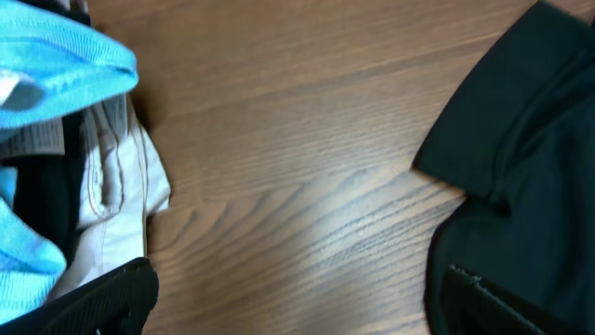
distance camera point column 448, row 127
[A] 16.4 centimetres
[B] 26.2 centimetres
[B] 26.2 centimetres
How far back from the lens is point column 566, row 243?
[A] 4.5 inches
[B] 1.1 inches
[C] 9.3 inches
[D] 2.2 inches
[C] 9.3 inches
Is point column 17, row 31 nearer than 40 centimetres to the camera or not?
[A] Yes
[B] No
[A] Yes
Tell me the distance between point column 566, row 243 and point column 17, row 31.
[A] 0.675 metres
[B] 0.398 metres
[B] 0.398 metres
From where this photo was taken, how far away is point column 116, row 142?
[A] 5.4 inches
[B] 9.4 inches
[B] 9.4 inches
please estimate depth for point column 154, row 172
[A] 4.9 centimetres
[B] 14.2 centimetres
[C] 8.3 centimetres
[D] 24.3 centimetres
[D] 24.3 centimetres
